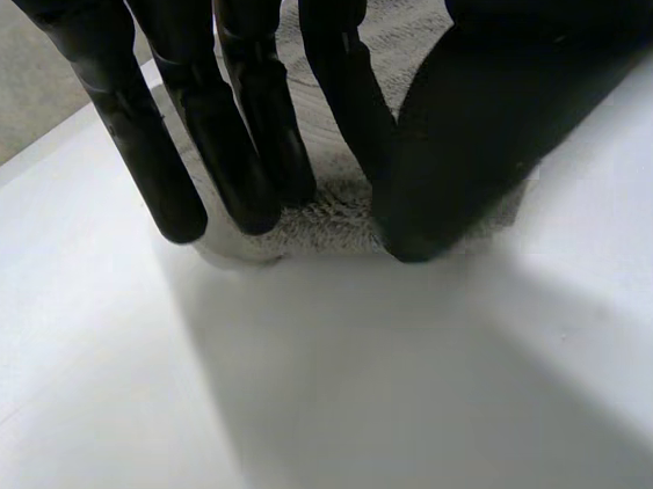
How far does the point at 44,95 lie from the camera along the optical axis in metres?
0.59

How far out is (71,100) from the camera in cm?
60.4

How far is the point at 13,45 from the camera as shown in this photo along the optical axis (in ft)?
1.81

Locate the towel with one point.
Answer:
(334,211)

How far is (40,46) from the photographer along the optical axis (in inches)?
22.22

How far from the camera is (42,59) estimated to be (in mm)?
571

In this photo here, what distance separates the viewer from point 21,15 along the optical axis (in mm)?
544
